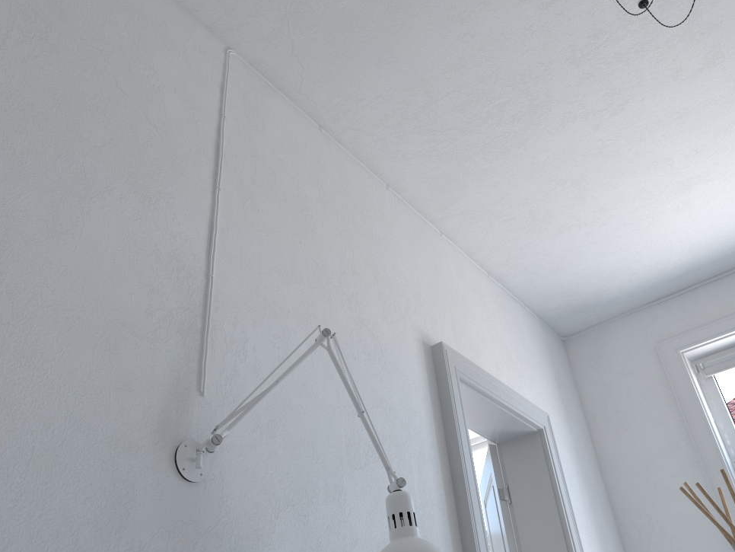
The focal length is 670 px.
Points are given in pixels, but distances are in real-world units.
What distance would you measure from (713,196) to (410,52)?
174 centimetres

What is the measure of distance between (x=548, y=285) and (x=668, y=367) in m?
0.78

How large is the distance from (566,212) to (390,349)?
1348 mm

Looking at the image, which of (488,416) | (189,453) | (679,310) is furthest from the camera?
(679,310)

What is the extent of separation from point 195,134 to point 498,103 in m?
1.27

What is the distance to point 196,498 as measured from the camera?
56.6 inches

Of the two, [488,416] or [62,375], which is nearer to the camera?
[62,375]

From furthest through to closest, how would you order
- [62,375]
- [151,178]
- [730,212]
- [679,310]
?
1. [679,310]
2. [730,212]
3. [151,178]
4. [62,375]

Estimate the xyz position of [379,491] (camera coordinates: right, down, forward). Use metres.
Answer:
(0.03, 0.63, 1.98)

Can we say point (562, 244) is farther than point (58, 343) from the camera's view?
Yes

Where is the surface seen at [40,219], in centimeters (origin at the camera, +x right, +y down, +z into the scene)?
(-69, -12, 142)

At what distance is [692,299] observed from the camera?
12.5 ft

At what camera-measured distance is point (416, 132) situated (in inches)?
109

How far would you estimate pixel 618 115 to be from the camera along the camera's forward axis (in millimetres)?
2782

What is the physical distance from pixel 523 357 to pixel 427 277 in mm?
873

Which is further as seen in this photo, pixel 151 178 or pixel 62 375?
pixel 151 178

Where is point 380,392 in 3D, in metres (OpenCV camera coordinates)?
(0.04, 0.38, 2.22)

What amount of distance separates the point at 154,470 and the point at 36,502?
261mm

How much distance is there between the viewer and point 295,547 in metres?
1.61

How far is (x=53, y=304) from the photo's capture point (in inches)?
53.3

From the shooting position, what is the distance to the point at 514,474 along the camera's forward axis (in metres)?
3.13

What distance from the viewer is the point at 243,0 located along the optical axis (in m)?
2.25

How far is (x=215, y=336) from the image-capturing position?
1.70 metres
